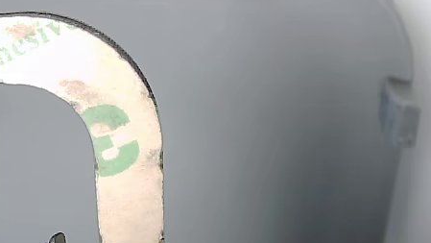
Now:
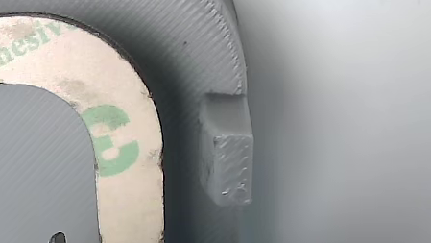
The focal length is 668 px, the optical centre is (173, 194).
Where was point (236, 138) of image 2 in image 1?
[410, 106]
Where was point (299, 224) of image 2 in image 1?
[428, 182]
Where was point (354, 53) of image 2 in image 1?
out of view
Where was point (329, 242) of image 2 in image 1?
out of view
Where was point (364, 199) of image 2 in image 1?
out of view
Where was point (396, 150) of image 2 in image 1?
out of view
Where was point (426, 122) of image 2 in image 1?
out of view
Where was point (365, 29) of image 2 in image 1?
out of view
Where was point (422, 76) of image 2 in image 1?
out of view
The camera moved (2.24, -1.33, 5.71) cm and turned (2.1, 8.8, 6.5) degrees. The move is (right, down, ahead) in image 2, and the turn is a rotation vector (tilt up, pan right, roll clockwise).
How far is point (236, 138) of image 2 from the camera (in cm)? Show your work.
In image 1: (410, 106)
Lens distortion: too large to triangulate
Depth: about 10.4 cm
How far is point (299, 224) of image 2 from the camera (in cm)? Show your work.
In image 1: (428, 182)
Lens distortion: too large to triangulate
Depth: about 19.0 cm
